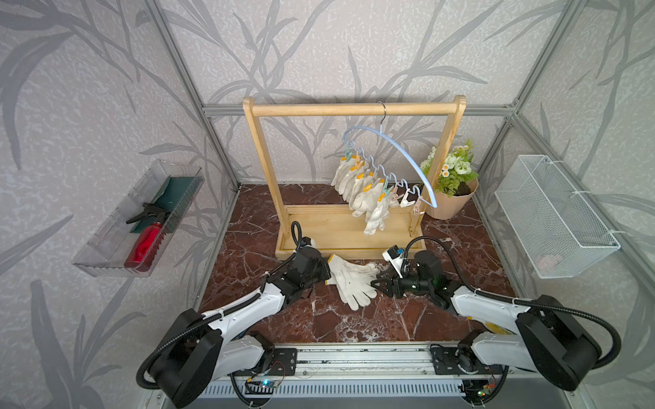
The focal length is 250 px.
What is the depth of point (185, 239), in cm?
90.1
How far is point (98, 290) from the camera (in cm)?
58.5
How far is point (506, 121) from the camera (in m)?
0.996
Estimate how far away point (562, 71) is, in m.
0.782
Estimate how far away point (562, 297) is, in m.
0.784
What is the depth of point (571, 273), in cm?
71.5
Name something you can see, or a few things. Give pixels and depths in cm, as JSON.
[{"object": "green cloth in tray", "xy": [171, 198], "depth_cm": 73.8}, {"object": "red spray bottle", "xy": [142, 255], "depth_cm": 57.1}, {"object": "white wire mesh basket", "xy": [563, 238], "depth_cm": 62.9}, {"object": "aluminium front rail", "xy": [331, 377], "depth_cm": 73.0}]
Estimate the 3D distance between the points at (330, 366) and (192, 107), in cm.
100.2
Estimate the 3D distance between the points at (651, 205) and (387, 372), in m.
0.766
